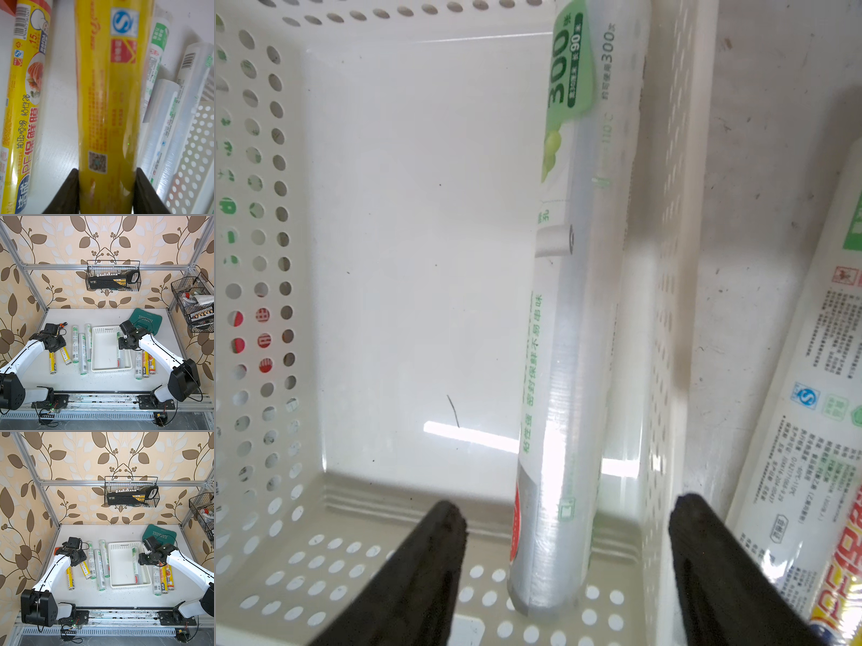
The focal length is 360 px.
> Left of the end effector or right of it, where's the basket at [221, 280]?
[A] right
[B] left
B
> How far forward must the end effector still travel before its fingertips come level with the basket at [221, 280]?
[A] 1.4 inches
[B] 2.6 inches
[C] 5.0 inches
C
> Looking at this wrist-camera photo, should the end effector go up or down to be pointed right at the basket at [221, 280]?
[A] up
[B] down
A
